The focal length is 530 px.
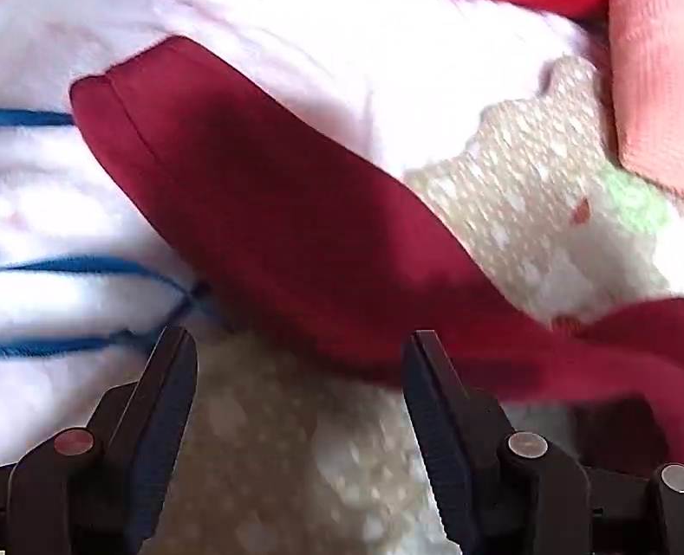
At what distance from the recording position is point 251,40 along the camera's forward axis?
0.256m

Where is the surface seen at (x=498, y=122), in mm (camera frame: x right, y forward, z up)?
(102, 324, 97)

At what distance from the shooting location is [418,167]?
256mm

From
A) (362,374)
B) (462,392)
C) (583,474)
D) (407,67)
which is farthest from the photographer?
(407,67)

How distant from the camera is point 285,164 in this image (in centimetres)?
20.3

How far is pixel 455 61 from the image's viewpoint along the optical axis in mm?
361

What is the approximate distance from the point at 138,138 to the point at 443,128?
0.579 ft

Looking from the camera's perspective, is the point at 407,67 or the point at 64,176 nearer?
the point at 64,176

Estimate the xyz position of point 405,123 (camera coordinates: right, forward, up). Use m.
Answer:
(0.034, 0.275, 0.081)

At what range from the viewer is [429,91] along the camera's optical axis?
0.315m

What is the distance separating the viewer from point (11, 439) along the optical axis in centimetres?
12.4

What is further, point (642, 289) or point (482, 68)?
point (482, 68)

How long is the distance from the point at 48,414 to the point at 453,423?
112mm

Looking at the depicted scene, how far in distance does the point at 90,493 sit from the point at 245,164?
5.79 inches

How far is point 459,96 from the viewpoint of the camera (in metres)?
0.327

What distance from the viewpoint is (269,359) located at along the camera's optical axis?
16.7cm

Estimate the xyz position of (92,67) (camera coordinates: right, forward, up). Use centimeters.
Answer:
(-10.6, 19.7, 8.8)

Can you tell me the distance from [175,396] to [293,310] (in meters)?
0.077

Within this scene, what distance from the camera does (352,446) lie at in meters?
0.170

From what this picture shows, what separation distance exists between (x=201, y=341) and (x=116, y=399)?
0.074 m

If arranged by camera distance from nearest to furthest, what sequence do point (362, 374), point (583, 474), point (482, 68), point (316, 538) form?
point (583, 474), point (316, 538), point (362, 374), point (482, 68)

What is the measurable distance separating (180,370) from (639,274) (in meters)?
0.334
